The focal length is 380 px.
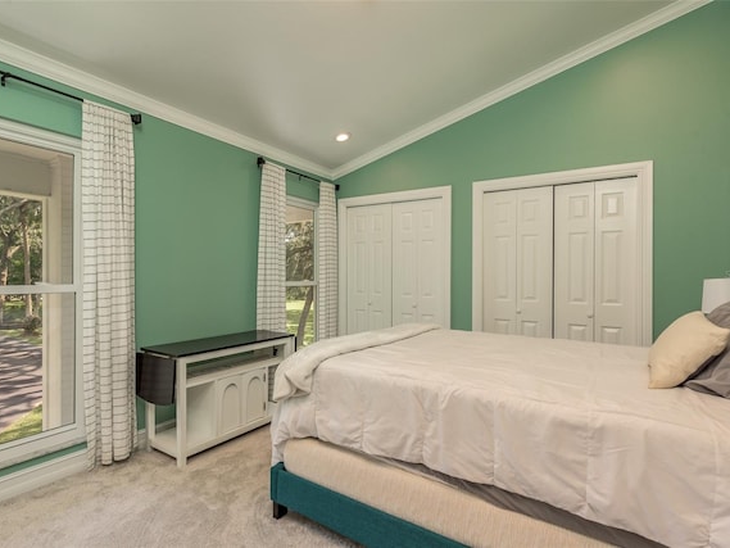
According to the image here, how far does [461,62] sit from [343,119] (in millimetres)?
1084

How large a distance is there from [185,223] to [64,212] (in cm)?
75

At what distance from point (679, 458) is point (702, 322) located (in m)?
0.69

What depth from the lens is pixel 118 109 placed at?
2.50 m

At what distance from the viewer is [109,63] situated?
2.26 meters

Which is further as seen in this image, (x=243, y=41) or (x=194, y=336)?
(x=194, y=336)

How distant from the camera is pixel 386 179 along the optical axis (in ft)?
13.6

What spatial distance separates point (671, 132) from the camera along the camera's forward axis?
2.80 meters

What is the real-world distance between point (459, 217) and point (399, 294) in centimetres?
102

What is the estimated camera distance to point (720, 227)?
2661mm

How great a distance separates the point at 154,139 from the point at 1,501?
7.57 feet

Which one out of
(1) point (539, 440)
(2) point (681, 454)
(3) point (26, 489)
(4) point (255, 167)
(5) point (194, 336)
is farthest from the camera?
(4) point (255, 167)

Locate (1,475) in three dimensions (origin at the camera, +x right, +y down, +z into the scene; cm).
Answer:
(-193, 107, 201)

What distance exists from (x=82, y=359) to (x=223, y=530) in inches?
53.6

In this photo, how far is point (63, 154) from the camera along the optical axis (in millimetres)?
2323

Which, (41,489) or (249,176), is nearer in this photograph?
(41,489)

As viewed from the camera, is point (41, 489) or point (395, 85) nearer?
point (41, 489)

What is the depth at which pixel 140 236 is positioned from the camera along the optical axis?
2.63 meters

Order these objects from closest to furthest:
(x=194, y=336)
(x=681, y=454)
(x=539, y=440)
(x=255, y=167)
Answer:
(x=681, y=454) → (x=539, y=440) → (x=194, y=336) → (x=255, y=167)

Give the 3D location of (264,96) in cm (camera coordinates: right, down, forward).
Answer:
(-75, -133, 286)

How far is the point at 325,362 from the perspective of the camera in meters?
1.79

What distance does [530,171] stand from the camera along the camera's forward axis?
3330mm

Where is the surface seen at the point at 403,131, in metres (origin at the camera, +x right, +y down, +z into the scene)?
(0.39, -1.45, 3.90)
